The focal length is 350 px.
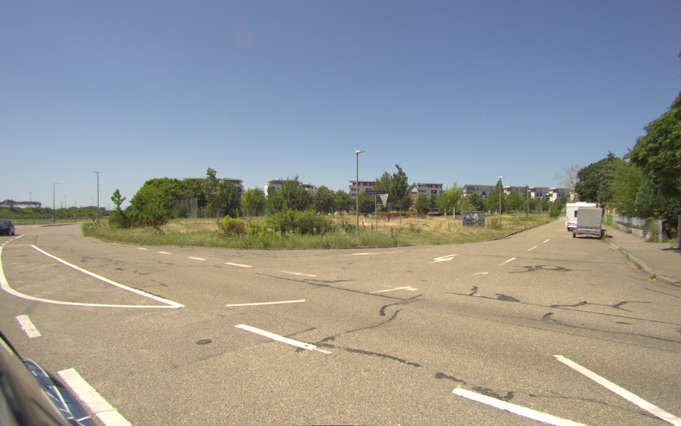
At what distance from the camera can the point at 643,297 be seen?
692 centimetres

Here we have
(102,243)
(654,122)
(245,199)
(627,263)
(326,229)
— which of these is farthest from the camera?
(245,199)

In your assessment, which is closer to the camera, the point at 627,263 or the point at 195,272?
the point at 195,272

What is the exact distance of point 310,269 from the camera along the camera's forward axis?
11.6 m

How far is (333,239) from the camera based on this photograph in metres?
19.1

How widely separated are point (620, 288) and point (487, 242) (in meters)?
15.6

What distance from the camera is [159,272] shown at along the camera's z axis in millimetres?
11119

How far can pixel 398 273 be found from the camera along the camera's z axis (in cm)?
1030

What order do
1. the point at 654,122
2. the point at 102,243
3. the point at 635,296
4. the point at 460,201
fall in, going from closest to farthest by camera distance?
the point at 635,296 → the point at 654,122 → the point at 102,243 → the point at 460,201

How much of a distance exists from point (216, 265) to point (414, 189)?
96.3ft

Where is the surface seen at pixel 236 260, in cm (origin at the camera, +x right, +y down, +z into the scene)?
(-408, 196, 1466)

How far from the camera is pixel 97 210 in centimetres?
5307

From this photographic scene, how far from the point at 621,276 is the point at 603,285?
168 centimetres

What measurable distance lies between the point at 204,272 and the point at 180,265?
244 centimetres

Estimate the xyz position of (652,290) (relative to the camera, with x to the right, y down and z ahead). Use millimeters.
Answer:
(6778, 1630, 7563)

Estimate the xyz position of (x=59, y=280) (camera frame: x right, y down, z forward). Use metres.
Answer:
(-7.34, 1.78, 9.42)

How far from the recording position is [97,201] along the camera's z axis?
2092 inches

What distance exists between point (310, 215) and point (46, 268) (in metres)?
12.3

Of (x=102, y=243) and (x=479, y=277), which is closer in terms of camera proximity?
(x=479, y=277)

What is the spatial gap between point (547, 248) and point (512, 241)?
6071mm

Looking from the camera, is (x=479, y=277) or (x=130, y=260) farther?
(x=130, y=260)

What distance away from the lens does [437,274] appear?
32.6 ft

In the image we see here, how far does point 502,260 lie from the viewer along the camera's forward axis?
1311 centimetres
